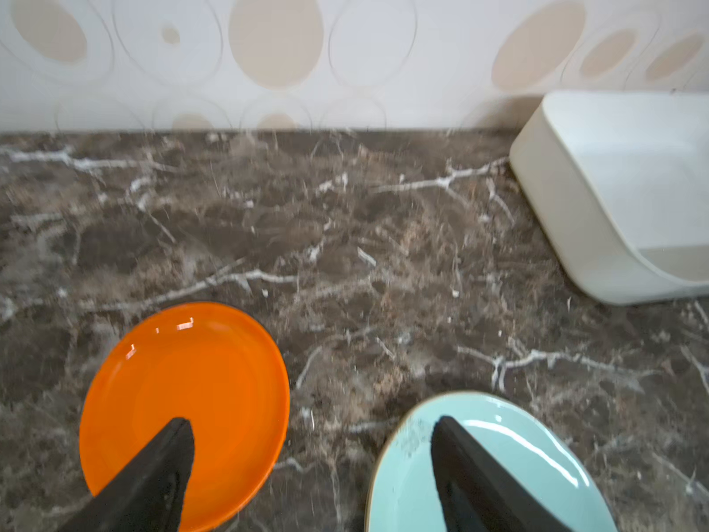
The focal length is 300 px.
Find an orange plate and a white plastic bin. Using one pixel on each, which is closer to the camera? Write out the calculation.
Orange plate: at (197, 364), depth: about 25.4 cm
White plastic bin: at (625, 163), depth: about 45.3 cm
Depths: 25.4 < 45.3
Closer: orange plate
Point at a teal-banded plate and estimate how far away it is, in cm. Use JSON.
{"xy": [404, 506], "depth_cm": 23.2}
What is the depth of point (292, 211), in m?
0.349
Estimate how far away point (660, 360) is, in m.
0.319
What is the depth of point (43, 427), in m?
0.235
